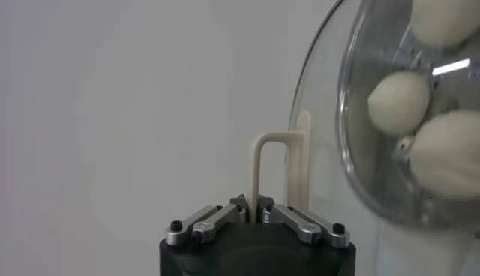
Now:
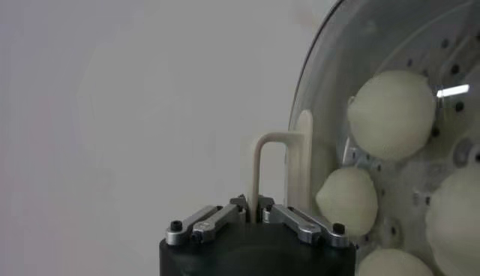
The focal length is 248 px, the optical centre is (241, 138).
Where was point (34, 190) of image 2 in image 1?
[83, 120]
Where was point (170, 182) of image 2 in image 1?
[209, 121]
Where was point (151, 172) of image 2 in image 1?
[191, 110]
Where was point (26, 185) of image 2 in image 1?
[76, 114]
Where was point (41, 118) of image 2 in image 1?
[92, 54]
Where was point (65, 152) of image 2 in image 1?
[113, 87]
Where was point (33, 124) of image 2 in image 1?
[85, 59]
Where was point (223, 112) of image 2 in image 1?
[261, 59]
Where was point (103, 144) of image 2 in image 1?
[148, 81]
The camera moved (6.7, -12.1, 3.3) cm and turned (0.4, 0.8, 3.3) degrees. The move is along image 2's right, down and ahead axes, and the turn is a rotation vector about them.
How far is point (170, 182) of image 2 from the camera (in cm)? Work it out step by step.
In image 1: (209, 121)
Lens distortion: small
With the camera's turn undone = (209, 121) rotated by (-0.4, -0.8, -3.3) degrees = (205, 125)
Shift in y = 125 - 182 = -57 px
Pixels from centre = 125 - 138 = -13 px
Depth = (focal length · move down - pixels from centre · move ahead) / shift = (248 · (-12.1) - (-13) · 3.3) / (-57) = (-3000.8 - (-42.9)) / (-57) = -2957.9 / (-57) = 51.9 cm
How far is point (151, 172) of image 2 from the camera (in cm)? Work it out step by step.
In image 1: (191, 110)
Lens distortion: small
With the camera's turn undone = (191, 110) rotated by (-0.4, -0.8, -3.3) degrees = (186, 115)
Shift in y = 115 - 172 = -57 px
Pixels from centre = 115 - 138 = -23 px
Depth = (focal length · move down - pixels from centre · move ahead) / shift = (248 · (-12.1) - (-23) · 3.3) / (-57) = (-3000.8 - (-75.9)) / (-57) = -2924.9 / (-57) = 51.3 cm
